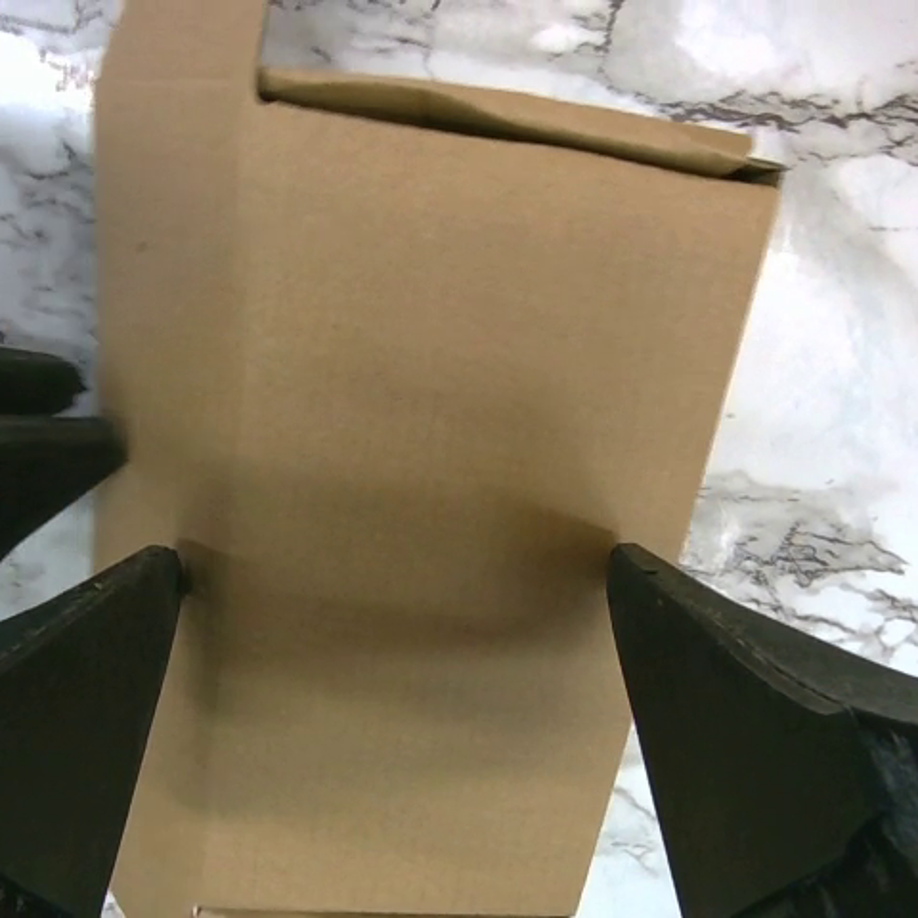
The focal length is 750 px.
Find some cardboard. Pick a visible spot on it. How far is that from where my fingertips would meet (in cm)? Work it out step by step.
Where the fingertips would meet: at (389, 562), depth ≈ 14.9 cm
Cardboard: at (421, 326), depth ≈ 13.6 cm
Forward = object depth − fingertip depth = 13.6 − 14.9 = -1.3 cm
Right of the fingertips ≈ 0.6 cm
Down from the fingertips ≈ -4.4 cm
Total distance = √(forward² + right² + down²) = √((-1.3)² + 0.6² + (-4.4)²) = 4.6 cm
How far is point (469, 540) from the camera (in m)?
0.150
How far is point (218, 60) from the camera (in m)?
0.128
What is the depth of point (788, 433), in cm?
20.4
